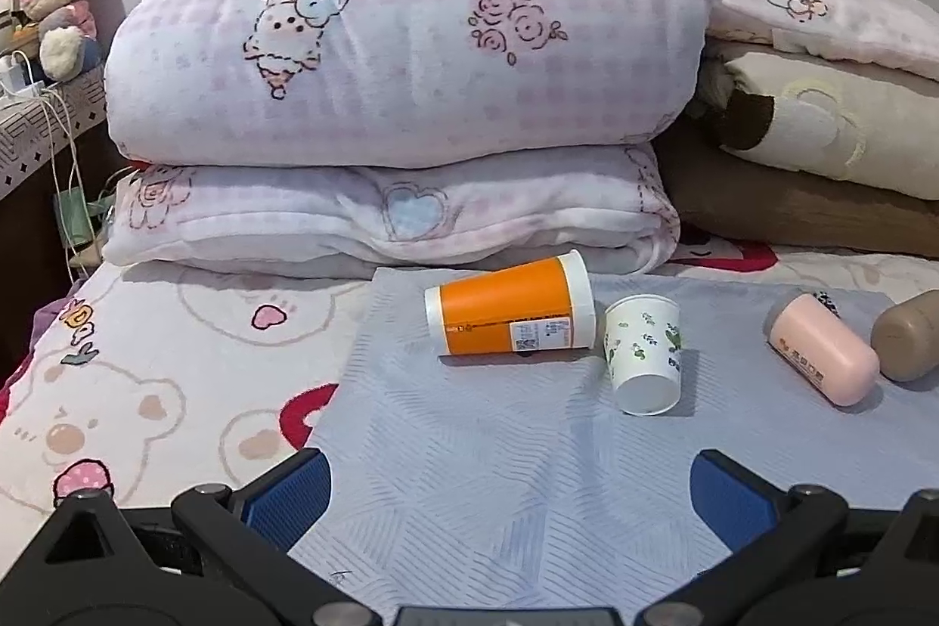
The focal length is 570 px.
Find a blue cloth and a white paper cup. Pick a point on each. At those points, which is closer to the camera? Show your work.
Blue cloth: pixel (491, 481), depth: about 38.4 cm
White paper cup: pixel (642, 338), depth: about 42.2 cm
Depths: 38.4 < 42.2
Closer: blue cloth
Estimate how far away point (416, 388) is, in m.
0.45
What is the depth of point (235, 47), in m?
0.43
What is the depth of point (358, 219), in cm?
54.7
